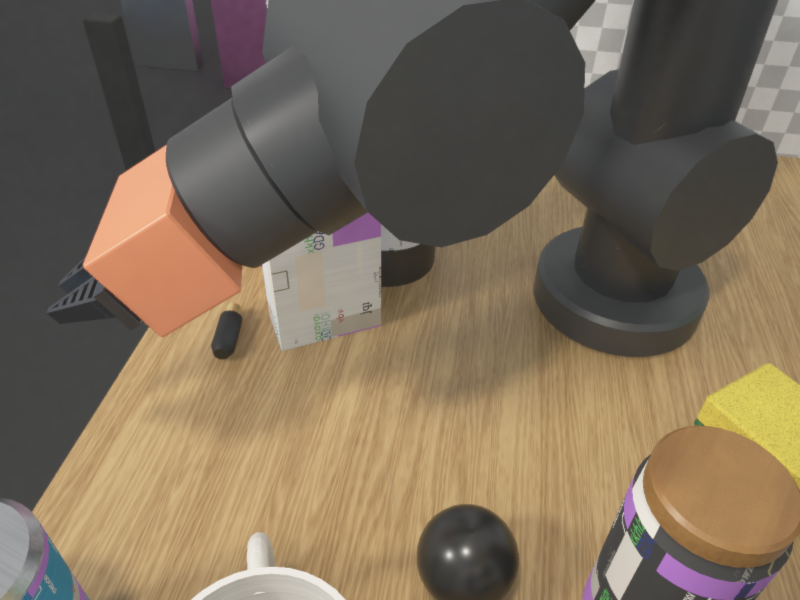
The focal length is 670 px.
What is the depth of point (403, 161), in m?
0.257
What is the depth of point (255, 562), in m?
0.301
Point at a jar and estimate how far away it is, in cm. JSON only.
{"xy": [699, 522], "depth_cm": 26.8}
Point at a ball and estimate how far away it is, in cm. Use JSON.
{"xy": [467, 555], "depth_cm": 34.4}
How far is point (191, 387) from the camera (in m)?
0.494
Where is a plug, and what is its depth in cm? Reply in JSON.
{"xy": [227, 332], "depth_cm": 51.2}
